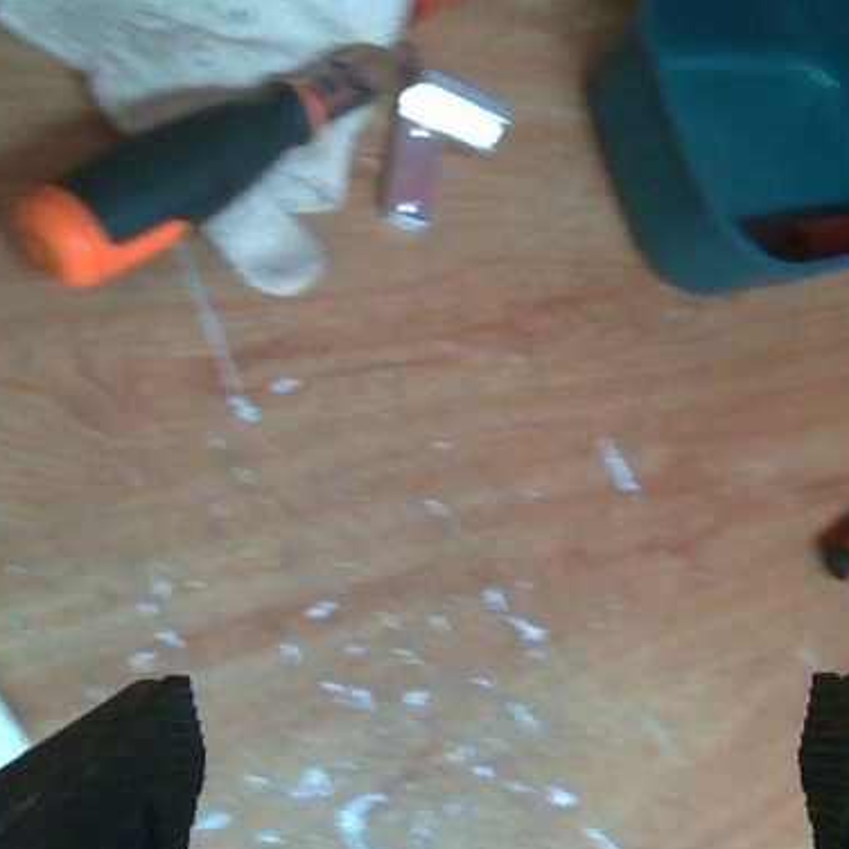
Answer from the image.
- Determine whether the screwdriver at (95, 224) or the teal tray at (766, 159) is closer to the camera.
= screwdriver
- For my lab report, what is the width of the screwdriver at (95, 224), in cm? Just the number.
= 3.1
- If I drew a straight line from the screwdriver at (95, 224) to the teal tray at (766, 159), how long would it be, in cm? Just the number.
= 38.9
